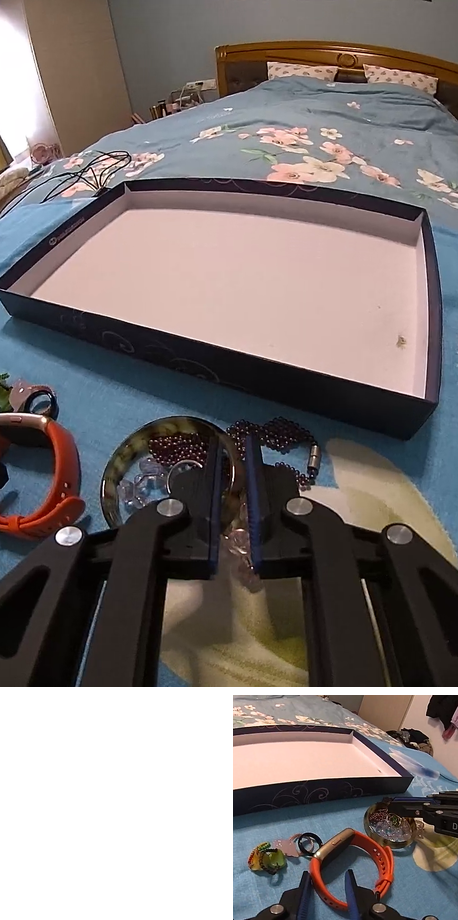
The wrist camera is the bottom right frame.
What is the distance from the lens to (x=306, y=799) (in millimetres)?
178

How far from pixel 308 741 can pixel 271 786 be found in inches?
7.81

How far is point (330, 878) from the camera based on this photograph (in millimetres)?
130

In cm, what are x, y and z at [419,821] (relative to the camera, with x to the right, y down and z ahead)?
(10.0, 1.6, 22.1)

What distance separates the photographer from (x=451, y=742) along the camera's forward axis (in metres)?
1.387

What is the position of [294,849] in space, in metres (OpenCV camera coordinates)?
(-0.040, 0.033, 0.130)

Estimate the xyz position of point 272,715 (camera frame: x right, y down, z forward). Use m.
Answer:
(-0.326, -0.449, 0.696)

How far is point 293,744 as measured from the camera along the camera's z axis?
0.291 meters

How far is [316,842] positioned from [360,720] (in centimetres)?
108.1

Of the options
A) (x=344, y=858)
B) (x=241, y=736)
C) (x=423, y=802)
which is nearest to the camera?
(x=344, y=858)

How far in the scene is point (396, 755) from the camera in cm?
40.7

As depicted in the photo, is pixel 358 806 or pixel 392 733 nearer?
pixel 358 806

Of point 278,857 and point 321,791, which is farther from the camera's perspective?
point 321,791

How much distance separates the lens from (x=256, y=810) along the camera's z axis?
15.3cm

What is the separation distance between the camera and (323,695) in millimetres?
2071

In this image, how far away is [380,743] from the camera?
16.78 inches

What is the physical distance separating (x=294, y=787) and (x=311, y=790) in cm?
2.0

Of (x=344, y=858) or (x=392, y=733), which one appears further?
(x=392, y=733)

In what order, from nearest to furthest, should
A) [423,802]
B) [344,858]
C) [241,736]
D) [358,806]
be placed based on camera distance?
[344,858], [423,802], [358,806], [241,736]

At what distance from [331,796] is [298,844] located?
0.247 feet

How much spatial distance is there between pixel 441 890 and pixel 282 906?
0.537 ft

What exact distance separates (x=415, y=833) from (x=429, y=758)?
45.1cm

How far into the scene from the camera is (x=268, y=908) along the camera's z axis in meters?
0.067
